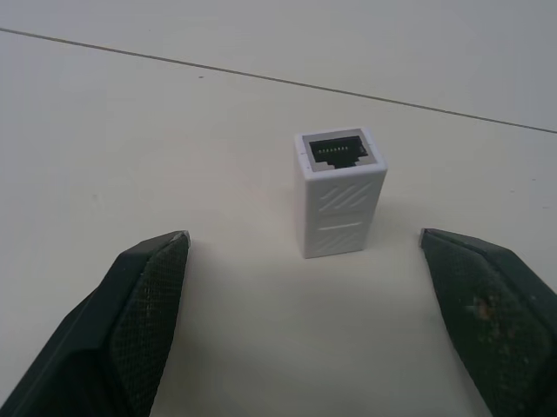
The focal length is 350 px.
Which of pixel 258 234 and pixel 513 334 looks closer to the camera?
pixel 513 334

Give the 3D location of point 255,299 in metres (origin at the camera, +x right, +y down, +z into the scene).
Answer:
(-0.006, 0.025, 0.094)

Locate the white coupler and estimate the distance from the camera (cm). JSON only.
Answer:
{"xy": [339, 204], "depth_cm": 8.6}

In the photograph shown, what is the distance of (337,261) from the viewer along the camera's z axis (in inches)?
3.98

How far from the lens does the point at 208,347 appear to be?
0.086m

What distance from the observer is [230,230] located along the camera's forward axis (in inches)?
4.18

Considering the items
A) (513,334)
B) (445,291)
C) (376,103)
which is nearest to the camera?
(513,334)

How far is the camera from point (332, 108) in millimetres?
140

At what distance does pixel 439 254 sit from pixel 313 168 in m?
0.040

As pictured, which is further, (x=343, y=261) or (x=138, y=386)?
(x=343, y=261)

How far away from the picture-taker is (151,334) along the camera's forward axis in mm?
71

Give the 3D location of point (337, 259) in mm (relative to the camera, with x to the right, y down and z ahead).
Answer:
(17, 15, 101)

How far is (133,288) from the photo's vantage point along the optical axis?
0.064m

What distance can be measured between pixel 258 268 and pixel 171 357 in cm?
3.2

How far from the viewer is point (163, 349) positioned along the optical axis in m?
0.077

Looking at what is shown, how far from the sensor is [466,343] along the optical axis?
75 millimetres

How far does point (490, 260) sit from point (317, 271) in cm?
4.5

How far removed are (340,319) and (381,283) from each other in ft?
0.053
